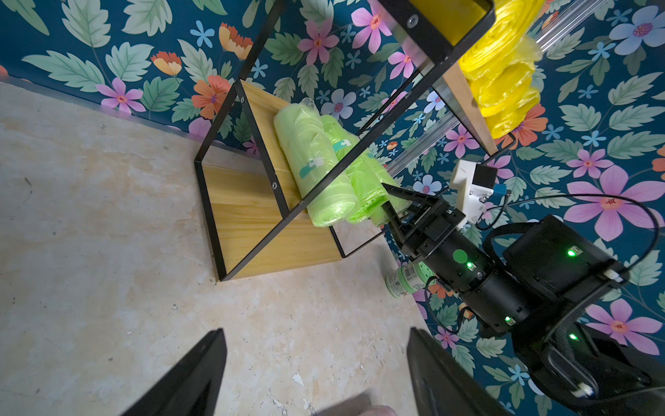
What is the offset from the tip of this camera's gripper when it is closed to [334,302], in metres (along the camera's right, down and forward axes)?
(0.026, 0.120, 0.363)

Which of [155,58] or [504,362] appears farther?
[504,362]

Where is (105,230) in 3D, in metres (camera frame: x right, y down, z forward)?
(-0.256, 0.022, 0.275)

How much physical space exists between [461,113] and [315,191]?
161 mm

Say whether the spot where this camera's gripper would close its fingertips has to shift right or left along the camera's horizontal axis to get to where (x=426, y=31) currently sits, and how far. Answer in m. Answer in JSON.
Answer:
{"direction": "right", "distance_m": 0.068}

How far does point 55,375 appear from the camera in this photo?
0.198 m

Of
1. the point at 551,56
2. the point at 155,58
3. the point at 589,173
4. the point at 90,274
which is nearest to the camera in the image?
the point at 90,274

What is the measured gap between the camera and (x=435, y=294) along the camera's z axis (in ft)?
2.338

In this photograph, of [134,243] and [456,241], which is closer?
[456,241]

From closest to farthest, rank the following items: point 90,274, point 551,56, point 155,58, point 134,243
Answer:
point 90,274
point 134,243
point 155,58
point 551,56

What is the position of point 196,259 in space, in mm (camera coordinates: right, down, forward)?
(-175, 65, 327)

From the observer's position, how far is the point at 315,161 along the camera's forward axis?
24.2 cm

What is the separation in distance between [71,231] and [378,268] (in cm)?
58.5

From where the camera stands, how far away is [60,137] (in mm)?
296

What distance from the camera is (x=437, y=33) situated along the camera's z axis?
145mm

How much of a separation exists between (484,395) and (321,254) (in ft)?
1.428

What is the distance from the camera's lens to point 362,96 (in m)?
0.548

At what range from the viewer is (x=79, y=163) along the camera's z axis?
0.296m

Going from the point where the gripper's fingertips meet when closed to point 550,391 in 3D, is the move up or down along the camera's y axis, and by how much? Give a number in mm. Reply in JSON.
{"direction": "down", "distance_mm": 93}

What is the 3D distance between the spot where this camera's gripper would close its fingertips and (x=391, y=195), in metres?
0.221

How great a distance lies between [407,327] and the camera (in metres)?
0.578

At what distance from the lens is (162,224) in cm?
32.3

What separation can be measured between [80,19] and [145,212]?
24.0 centimetres

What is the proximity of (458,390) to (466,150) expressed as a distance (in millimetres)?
769

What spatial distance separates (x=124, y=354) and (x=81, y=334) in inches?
1.62

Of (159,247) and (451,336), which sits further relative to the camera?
(451,336)

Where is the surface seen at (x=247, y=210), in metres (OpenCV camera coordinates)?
(-0.133, 0.001, 0.419)
